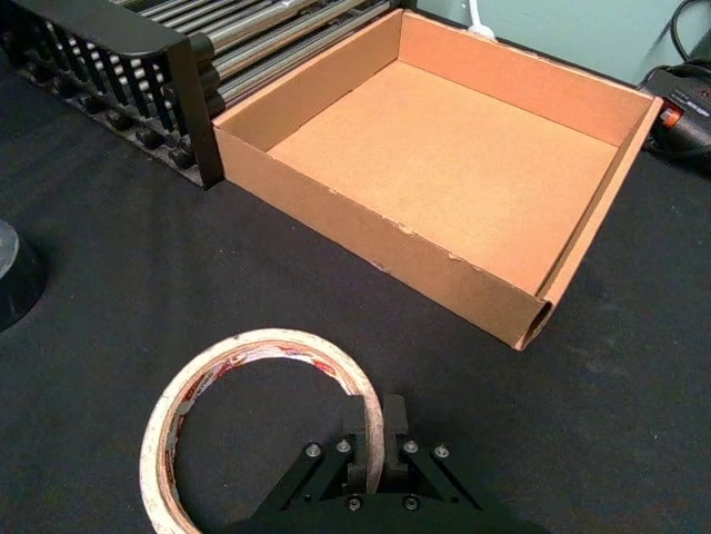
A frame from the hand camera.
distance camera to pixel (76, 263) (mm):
227
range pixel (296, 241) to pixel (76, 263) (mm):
115
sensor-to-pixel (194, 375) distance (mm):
184
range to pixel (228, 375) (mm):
192
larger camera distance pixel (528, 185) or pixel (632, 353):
pixel (528, 185)
